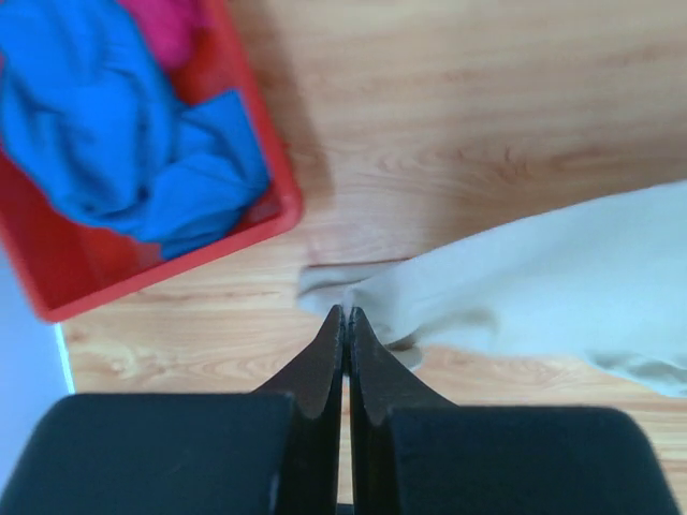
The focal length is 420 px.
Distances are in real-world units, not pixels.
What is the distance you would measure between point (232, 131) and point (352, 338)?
337 millimetres

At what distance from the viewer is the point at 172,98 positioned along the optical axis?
1.261 ft

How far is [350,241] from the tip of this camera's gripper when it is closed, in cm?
27.2

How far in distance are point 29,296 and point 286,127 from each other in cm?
29.8

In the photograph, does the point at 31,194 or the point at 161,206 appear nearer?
the point at 161,206

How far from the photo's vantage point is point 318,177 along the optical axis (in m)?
0.412

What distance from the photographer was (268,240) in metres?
0.433

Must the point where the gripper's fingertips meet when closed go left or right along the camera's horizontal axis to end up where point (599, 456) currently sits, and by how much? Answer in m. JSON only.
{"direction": "right", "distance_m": 0.020}

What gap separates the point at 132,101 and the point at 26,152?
11.8cm

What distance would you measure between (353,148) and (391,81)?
0.070m

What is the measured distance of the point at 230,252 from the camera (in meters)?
0.359

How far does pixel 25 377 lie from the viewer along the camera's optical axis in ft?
1.650

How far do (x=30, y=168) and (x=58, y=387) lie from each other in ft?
0.954

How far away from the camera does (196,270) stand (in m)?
0.454

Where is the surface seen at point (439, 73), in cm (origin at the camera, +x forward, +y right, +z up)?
(37.6, 8.0, 16.9)

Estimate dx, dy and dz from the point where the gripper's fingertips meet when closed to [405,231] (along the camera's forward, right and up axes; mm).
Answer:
(258, 54, 49)

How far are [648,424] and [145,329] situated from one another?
53.7cm

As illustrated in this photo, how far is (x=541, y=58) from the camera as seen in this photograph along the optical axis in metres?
0.359

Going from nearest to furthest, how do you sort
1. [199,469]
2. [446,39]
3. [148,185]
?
[199,469] < [446,39] < [148,185]

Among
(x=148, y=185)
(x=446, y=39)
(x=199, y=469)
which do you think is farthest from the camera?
(x=148, y=185)

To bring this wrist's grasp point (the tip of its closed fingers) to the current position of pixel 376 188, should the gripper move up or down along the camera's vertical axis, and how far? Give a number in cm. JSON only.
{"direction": "up", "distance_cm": 9.0}

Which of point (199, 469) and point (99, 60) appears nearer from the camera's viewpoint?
point (199, 469)

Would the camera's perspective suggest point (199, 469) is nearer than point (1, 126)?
Yes

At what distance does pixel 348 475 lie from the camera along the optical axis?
0.273 ft

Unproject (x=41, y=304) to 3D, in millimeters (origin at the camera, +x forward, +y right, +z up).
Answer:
(401, -300, -42)

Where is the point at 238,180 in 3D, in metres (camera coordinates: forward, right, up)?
(0.387, -0.104, 0.074)

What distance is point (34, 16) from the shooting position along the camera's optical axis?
0.363 m
